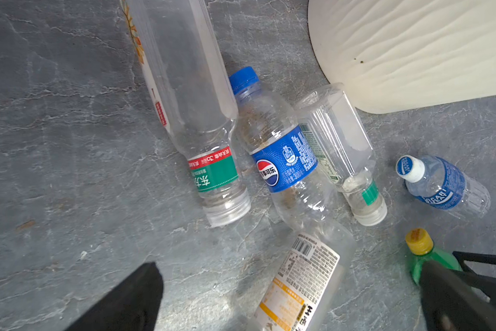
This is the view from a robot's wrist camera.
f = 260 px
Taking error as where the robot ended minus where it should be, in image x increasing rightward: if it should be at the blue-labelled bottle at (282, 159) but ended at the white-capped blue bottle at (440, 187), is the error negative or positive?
positive
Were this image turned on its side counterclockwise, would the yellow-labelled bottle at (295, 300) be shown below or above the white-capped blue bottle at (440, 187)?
below
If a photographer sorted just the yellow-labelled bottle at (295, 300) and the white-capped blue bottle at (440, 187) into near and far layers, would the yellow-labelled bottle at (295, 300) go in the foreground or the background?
the foreground
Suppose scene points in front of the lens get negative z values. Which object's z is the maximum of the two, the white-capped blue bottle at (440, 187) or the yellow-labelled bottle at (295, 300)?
the yellow-labelled bottle
